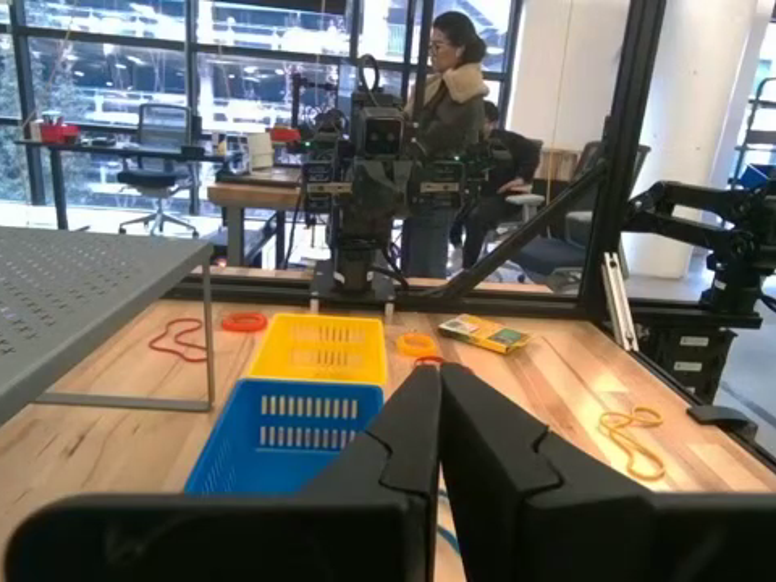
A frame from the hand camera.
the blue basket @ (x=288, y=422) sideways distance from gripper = Left by 9 centimetres.
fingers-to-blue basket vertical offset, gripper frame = Down by 18 centimetres.
